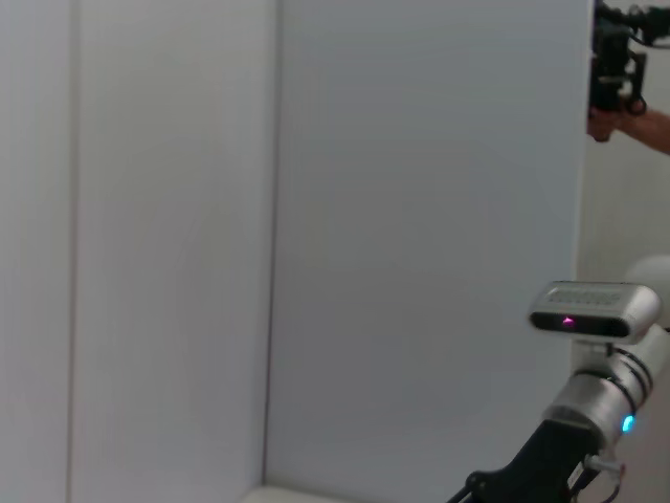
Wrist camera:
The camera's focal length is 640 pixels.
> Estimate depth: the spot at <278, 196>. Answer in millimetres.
845 millimetres
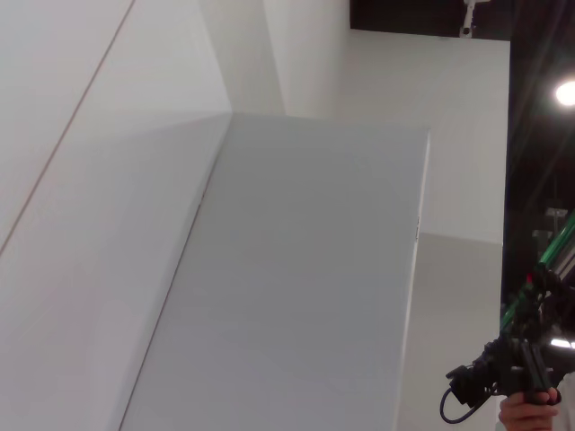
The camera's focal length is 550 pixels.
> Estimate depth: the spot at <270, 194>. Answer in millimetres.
978 millimetres
